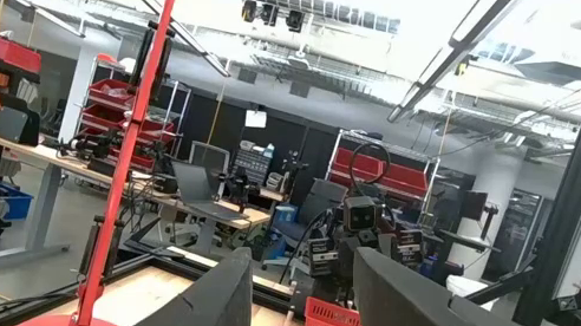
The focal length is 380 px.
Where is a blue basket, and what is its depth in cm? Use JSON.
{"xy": [17, 197], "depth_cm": 312.5}
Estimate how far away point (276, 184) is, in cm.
440.1
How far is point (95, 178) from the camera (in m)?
2.19
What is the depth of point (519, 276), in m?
0.69
